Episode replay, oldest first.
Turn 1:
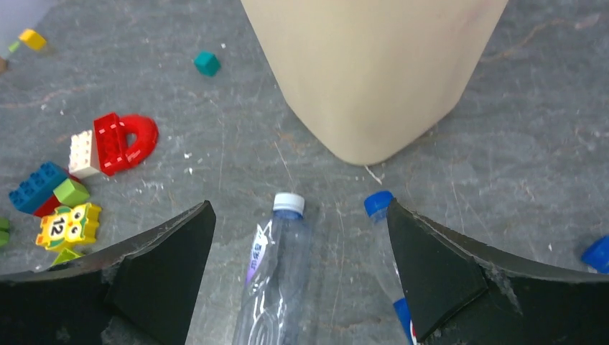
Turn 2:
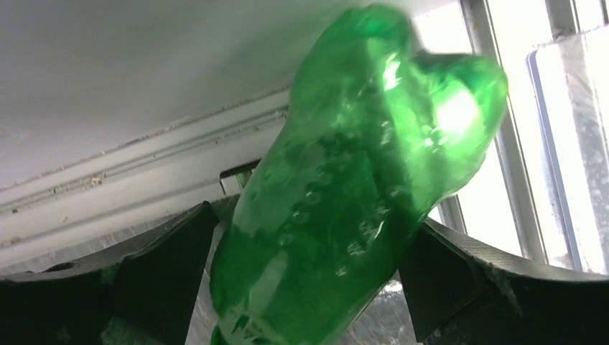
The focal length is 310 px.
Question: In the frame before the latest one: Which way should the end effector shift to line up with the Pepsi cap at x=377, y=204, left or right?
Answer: right

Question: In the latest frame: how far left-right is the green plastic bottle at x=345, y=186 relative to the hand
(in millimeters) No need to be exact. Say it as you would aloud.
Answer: fourteen millimetres to the right

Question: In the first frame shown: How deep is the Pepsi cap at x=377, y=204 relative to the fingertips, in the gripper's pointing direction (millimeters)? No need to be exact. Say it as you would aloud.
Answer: eighty-three millimetres

